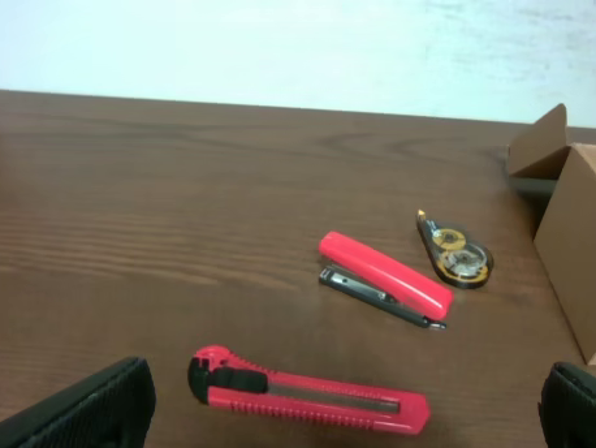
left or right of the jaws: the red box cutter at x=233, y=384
left
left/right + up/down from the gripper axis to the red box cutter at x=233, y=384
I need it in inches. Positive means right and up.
(-2.6, -4.5)
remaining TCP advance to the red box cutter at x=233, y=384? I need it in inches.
4.4
